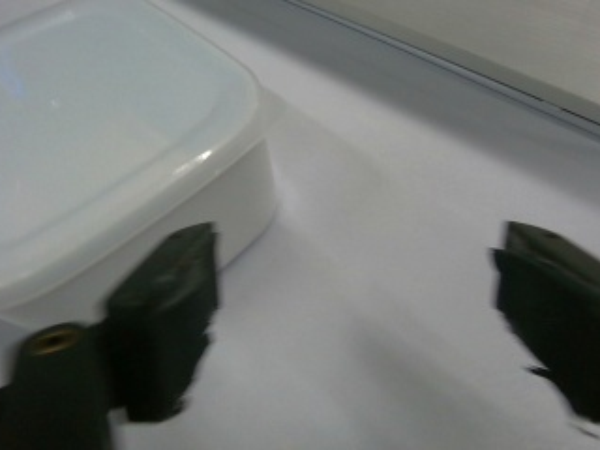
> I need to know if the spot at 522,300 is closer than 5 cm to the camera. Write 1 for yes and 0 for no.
0
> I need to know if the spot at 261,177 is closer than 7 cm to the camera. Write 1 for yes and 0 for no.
0
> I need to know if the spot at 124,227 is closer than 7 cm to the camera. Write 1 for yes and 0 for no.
0
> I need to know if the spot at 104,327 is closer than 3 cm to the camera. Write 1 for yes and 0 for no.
0
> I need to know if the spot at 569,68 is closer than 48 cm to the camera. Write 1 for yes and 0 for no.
1
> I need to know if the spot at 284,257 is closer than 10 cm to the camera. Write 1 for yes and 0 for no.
0
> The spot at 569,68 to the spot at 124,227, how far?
21.9 cm.
